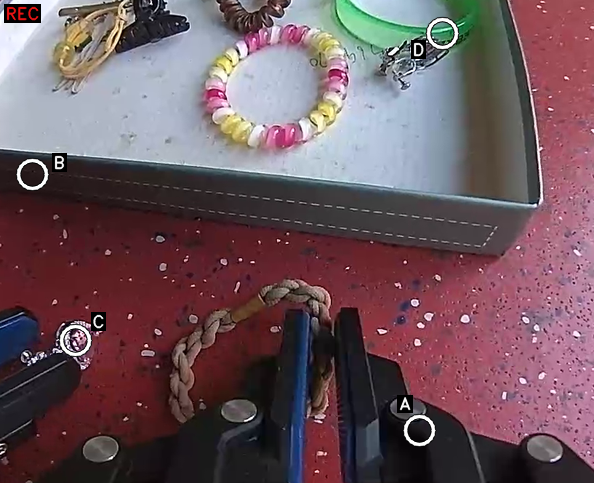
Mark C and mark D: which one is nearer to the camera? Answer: It's mark C.
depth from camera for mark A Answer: 0.075 m.
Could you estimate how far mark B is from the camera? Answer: It's about 0.158 m away.
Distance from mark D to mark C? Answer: About 0.201 m.
